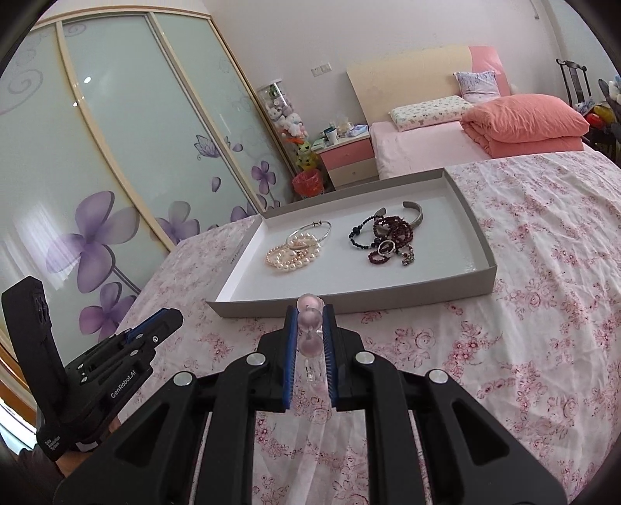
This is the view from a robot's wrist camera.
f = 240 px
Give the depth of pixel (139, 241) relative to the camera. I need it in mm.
It's roughly 823mm from the lens.

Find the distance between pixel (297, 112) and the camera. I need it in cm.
196.8cm, roughly.

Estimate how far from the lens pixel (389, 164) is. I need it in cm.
Looks like 116.0cm.

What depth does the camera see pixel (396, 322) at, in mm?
Maybe 199mm.

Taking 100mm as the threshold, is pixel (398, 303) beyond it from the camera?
Yes

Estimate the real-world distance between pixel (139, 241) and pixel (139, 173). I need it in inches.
Looks like 13.6in.

